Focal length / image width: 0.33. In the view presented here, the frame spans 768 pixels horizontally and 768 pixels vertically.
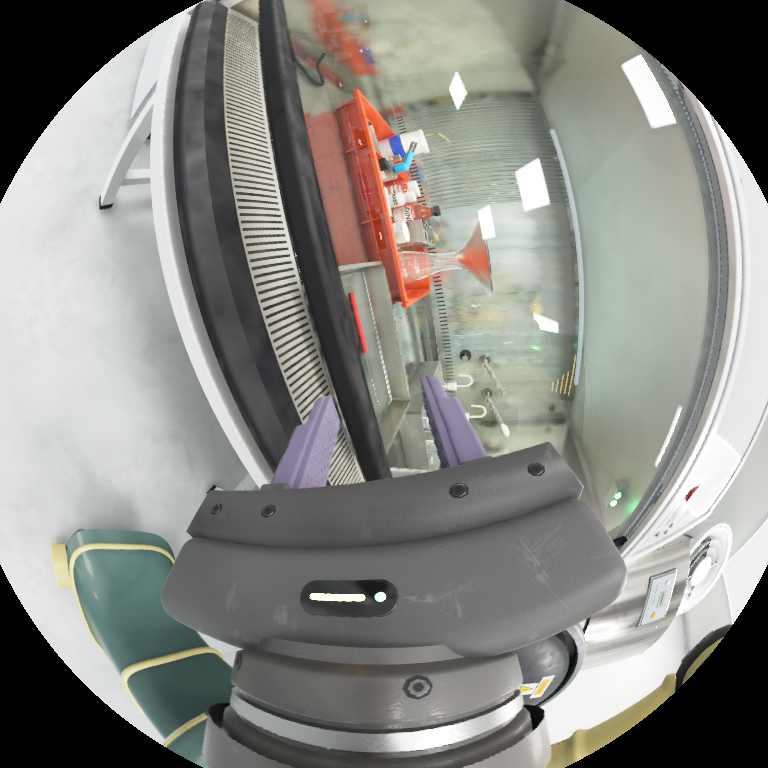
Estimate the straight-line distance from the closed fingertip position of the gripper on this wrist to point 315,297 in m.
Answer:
0.10

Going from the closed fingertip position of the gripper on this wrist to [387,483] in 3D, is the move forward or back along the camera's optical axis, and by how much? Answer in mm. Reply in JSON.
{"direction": "back", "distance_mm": 90}

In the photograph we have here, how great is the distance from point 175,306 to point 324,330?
0.574 feet

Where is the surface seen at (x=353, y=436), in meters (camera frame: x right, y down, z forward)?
(-0.031, 0.053, 0.252)

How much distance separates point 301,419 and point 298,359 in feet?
0.25

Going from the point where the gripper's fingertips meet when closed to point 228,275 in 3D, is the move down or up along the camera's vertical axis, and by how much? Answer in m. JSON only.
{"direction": "up", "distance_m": 0.105}

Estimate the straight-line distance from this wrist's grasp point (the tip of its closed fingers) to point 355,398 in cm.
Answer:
8.2

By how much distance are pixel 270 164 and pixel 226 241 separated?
170mm

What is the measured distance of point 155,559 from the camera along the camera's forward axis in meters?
0.36

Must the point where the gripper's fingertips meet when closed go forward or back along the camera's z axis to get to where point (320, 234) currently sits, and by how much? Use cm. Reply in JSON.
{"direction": "forward", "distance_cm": 2.1}

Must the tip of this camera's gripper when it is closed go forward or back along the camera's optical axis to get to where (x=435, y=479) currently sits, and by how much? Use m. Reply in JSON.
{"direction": "back", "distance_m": 0.092}

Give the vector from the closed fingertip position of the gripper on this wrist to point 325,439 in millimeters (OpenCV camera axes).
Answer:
(-26, 18, -29)

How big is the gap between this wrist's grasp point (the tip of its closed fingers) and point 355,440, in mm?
114

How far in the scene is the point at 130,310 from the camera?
1.732 ft

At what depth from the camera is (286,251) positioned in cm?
27.8

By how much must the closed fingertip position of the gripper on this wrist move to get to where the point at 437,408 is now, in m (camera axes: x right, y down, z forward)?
(0.027, 0.001, -0.039)

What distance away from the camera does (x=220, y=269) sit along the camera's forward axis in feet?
0.57

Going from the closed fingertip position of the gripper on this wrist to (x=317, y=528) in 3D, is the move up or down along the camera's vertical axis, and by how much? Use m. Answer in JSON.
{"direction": "down", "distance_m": 0.024}

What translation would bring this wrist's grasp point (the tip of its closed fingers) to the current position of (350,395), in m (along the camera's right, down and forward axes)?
(-0.027, 0.000, 0.077)

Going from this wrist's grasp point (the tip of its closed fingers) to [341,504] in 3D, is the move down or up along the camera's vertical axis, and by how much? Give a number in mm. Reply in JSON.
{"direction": "down", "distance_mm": 20}
